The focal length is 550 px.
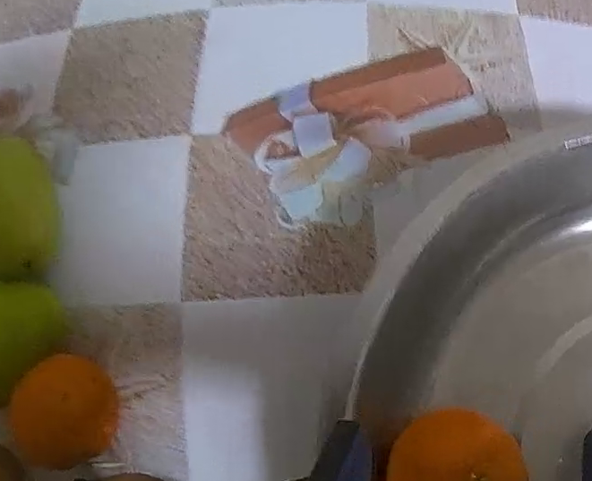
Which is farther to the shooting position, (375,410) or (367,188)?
(367,188)

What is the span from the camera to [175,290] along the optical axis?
0.19 meters

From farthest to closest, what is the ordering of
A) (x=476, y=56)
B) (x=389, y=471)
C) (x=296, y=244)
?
(x=476, y=56) > (x=296, y=244) > (x=389, y=471)

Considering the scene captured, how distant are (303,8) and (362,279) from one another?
0.390ft

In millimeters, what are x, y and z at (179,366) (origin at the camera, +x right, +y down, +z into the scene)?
(-40, 40, 178)

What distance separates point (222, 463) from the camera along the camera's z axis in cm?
16.7

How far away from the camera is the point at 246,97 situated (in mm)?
207

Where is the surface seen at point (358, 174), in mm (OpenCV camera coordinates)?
(22, -23, 194)

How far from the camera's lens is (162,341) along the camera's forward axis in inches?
7.13

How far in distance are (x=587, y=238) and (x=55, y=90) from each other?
224 millimetres

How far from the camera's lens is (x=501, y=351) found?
6.65 inches

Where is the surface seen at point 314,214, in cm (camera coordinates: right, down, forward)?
(0.6, -0.9, 19.1)

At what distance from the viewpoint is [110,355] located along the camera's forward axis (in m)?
0.18

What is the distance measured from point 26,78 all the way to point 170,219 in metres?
0.11

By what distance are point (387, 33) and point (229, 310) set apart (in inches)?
4.93

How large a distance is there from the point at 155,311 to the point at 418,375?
91mm

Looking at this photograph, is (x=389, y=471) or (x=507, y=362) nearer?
(x=389, y=471)

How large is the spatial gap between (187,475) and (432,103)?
15.9cm

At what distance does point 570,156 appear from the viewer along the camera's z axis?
160 mm

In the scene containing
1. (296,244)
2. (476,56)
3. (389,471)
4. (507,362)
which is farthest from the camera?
(476,56)

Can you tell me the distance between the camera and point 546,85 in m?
0.20

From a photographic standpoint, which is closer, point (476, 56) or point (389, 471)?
point (389, 471)

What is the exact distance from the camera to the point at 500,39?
0.21 meters
